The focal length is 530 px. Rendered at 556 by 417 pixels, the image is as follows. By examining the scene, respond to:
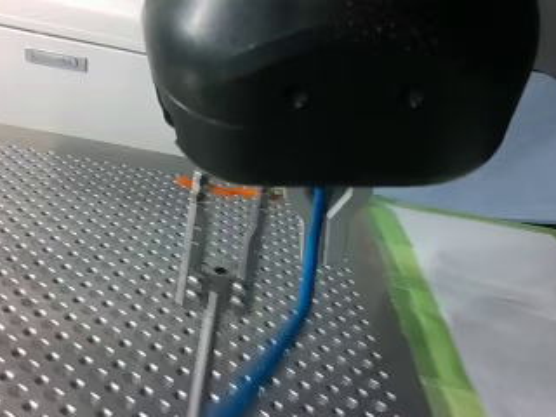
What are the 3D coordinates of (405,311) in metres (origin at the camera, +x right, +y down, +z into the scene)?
(0.111, 0.090, 0.457)

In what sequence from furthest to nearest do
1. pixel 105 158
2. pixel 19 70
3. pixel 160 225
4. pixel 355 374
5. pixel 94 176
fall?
1. pixel 19 70
2. pixel 105 158
3. pixel 94 176
4. pixel 160 225
5. pixel 355 374

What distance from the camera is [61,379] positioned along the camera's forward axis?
0.312 m

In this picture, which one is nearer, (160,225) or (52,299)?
(52,299)

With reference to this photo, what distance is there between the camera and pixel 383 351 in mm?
399

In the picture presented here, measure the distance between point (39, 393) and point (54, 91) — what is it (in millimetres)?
911

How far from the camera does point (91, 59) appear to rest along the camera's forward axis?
1.067 meters

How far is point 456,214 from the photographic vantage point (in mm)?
728

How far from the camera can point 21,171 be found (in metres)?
0.551

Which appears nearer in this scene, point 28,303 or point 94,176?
point 28,303

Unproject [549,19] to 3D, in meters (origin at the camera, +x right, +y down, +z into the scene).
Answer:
(0.546, -0.378, 1.070)

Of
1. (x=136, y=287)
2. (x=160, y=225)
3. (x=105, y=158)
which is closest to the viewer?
(x=136, y=287)

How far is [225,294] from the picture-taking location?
226mm

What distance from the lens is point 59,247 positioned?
442 millimetres

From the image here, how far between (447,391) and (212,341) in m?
0.216

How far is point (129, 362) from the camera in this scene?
13.25 inches

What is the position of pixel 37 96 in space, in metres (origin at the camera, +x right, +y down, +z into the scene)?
(-0.486, -0.226, 1.085)

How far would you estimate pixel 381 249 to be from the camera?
1.834ft

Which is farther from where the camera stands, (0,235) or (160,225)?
(160,225)

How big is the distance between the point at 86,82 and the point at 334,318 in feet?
2.817

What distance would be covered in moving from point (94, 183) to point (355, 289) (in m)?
0.295

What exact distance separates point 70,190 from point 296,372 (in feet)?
1.017

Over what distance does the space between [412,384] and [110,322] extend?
0.218m
